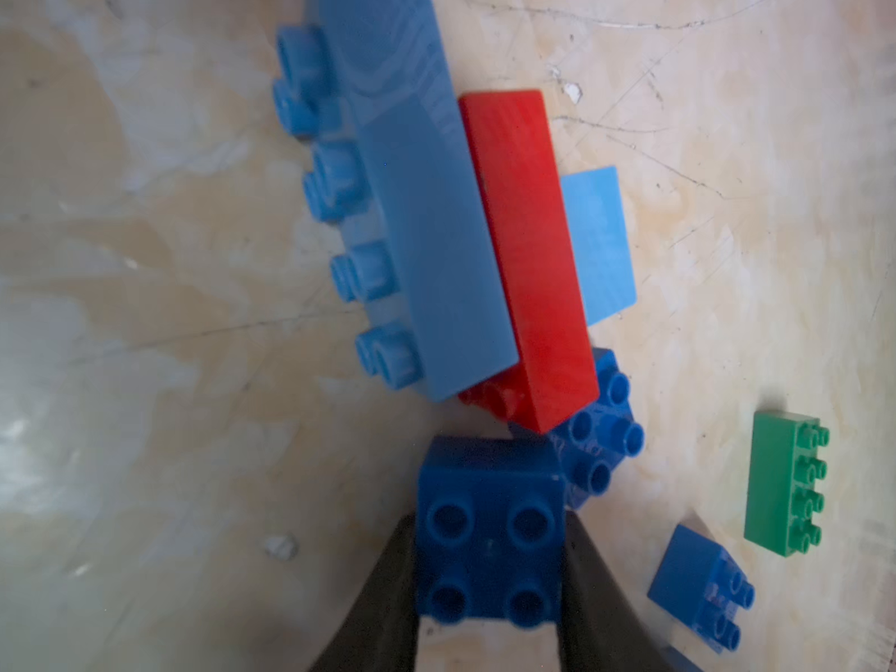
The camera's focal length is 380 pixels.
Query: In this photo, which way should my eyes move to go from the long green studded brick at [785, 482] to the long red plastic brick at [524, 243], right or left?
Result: left
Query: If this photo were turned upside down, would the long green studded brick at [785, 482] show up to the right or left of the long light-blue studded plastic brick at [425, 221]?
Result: left
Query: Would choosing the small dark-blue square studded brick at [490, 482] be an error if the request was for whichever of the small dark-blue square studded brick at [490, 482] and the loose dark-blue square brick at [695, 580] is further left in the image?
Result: no
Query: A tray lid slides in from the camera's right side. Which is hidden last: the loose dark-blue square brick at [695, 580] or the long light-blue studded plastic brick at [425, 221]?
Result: the long light-blue studded plastic brick
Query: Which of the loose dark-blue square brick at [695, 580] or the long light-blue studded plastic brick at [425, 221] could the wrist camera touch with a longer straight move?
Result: the loose dark-blue square brick
